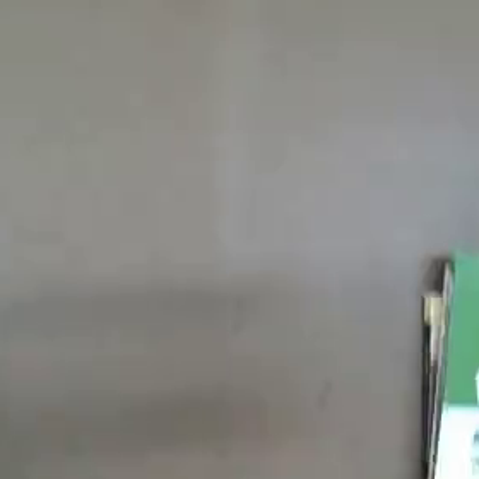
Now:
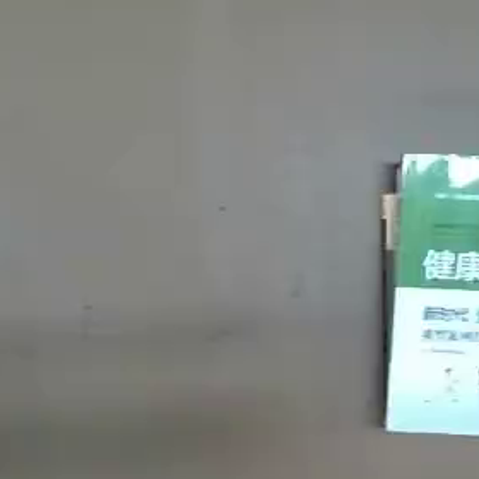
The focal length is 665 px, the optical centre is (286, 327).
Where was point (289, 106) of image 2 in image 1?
[320, 189]
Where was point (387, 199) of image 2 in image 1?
[432, 301]
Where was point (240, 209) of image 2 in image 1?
[259, 305]
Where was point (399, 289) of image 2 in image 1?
[445, 406]
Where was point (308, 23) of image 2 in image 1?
[344, 94]
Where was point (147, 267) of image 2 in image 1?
[151, 368]
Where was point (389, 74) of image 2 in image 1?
[436, 155]
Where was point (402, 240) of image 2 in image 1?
[450, 349]
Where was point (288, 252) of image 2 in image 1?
[314, 355]
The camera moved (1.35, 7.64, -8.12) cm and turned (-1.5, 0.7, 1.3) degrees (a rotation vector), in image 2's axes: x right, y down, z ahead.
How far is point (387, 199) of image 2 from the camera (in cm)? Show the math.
Same point in image 1: (432, 301)
Lens distortion: small
Without the rotation = (432, 301) rotated by (1.5, -0.7, -1.3) degrees = (423, 280)
Parallax in y = 280 - 199 = 81 px
Pixels from centre = 280 - 327 = -47 px
Depth = (focal length * move down - pixels from centre * move ahead) / parallax = (665 * 7.64 - (-47) * (-8.12)) / 81 = (5080.6 - 381.64) / 81 = 4698.96 / 81 = 58.0 cm
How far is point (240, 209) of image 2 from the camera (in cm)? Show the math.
Same point in image 1: (259, 305)
Lens distortion: small
Without the rotation = (259, 305) rotated by (1.5, -0.7, -1.3) degrees = (250, 288)
Parallax in y = 288 - 209 = 79 px
Pixels from centre = 288 - 327 = -39 px
Depth = (focal length * move down - pixels from centre * move ahead) / parallax = (665 * 7.64 - (-39) * (-8.12)) / 79 = (5080.6 - 316.68) / 79 = 4763.92 / 79 = 60.3 cm
